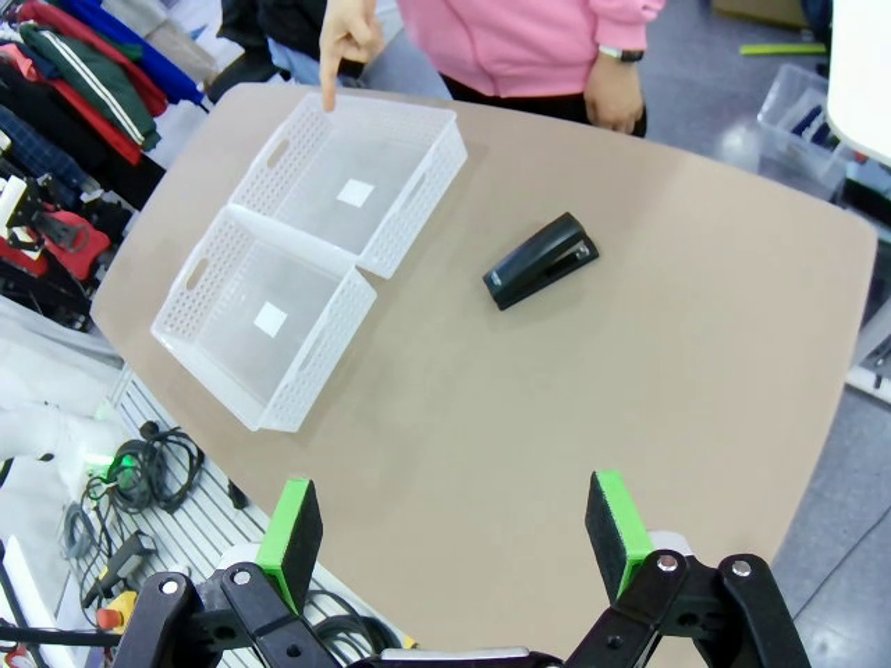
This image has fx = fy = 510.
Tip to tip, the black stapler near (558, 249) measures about 11.0 centimeters.
